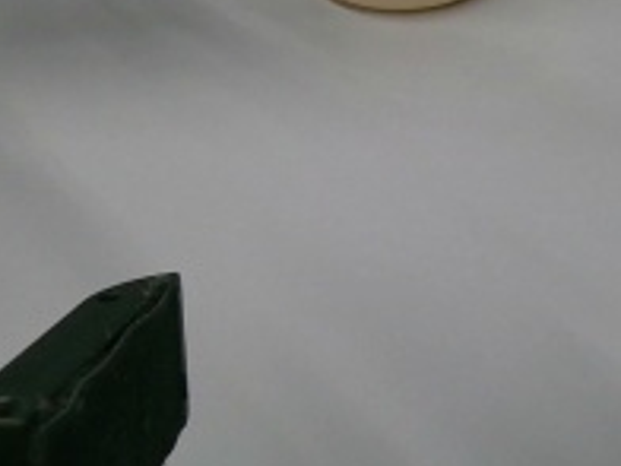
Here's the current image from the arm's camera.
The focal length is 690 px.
Please report the distance between the lens and the spot at (223,429).
Answer: 18.3 cm
Checking: how far is the spot at (457,255) from my camera right now?
Answer: 21.5 cm
Distance, the spot at (457,255) to the spot at (394,315)?
Answer: 3.1 cm
Find the real distance, not the image one, between the spot at (365,163) and the spot at (245,416).
Answer: 10.8 cm
